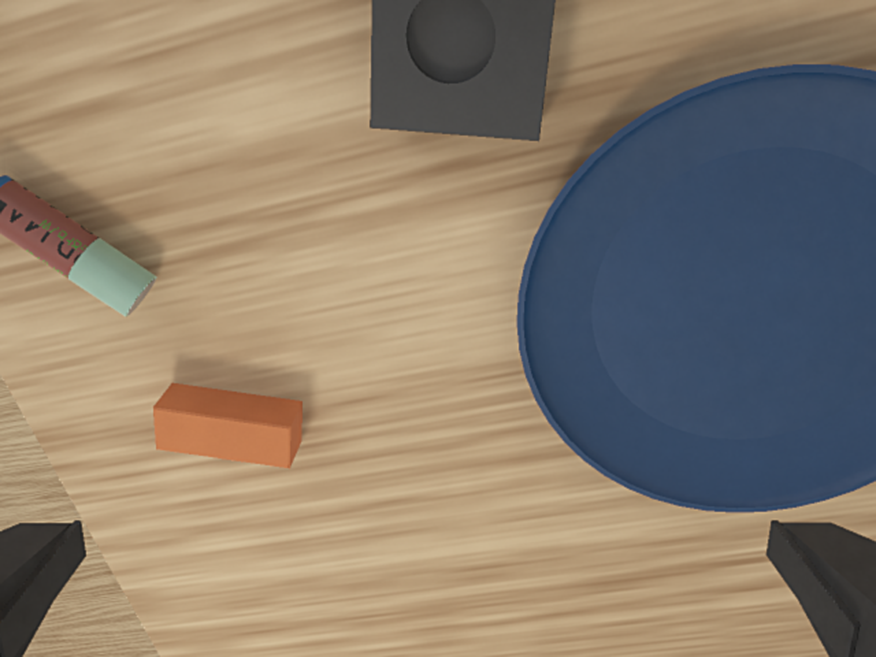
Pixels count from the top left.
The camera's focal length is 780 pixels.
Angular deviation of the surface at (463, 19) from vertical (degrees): 90 degrees
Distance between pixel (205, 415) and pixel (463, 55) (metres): 0.185 meters
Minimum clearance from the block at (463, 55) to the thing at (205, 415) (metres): 0.135 meters
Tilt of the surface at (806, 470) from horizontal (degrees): 21 degrees
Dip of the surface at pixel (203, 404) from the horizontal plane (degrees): 90 degrees
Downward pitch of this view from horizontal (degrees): 63 degrees
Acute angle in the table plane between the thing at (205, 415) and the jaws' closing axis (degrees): 6 degrees
